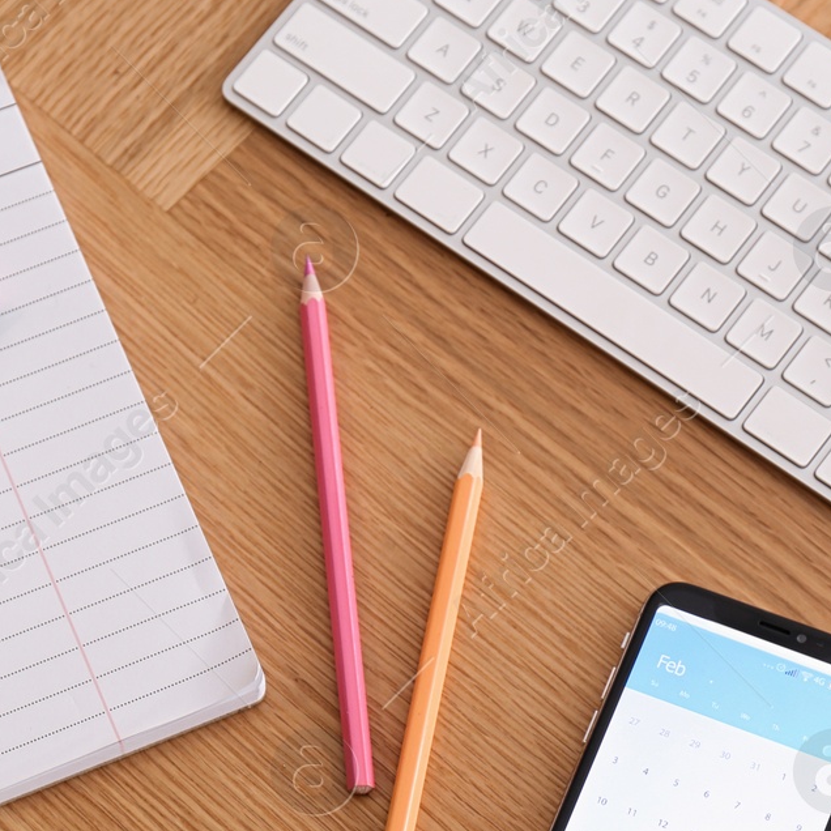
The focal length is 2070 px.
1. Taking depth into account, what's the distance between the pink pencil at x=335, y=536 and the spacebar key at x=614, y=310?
10.4 cm
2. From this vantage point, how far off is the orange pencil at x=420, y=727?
56.8 cm
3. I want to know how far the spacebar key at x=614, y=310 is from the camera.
59.9 cm
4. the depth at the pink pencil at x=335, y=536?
58.2 cm
